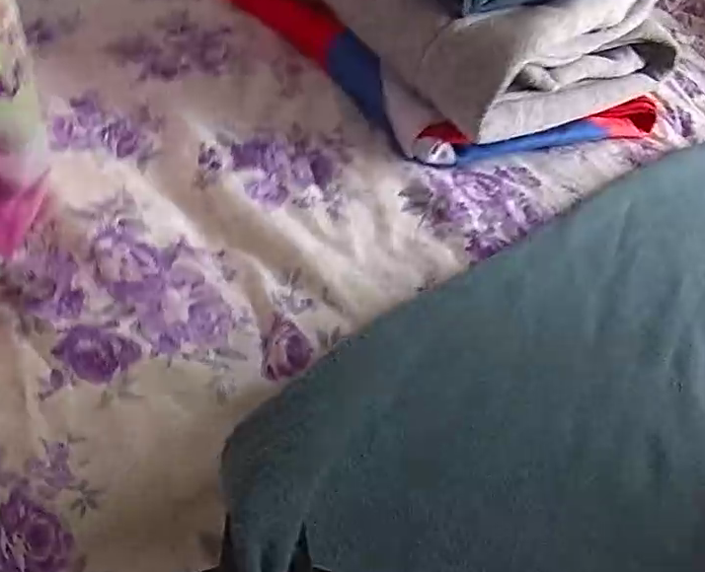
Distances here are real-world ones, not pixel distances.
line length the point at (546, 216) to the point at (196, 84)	163mm
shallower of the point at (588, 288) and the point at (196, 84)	the point at (588, 288)
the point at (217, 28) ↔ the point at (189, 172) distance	126mm
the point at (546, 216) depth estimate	262mm
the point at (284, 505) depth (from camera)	114mm
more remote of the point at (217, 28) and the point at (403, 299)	the point at (217, 28)
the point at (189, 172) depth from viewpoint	214mm
